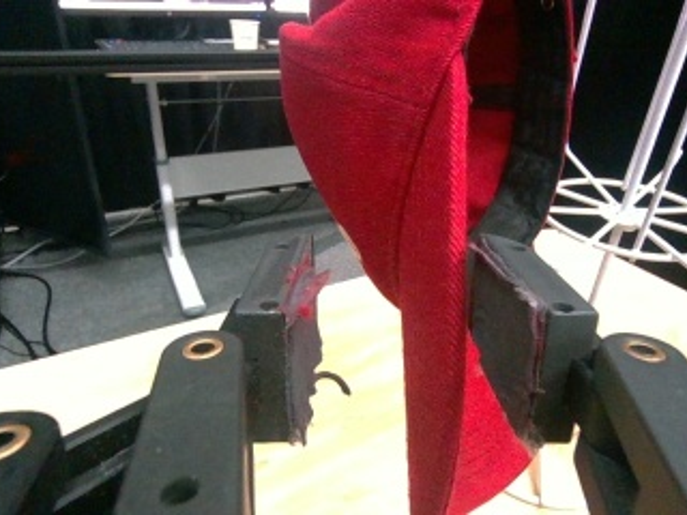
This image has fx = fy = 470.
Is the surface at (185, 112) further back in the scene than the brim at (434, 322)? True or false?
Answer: True.
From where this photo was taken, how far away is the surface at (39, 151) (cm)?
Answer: Approximately 143.7 cm.
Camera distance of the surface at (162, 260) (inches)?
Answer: Approximately 68.7 in.
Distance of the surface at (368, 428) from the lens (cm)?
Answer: Approximately 37.2 cm.
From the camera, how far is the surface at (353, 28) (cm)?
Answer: Approximately 10.6 cm.
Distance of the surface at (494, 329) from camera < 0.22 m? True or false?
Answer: True.
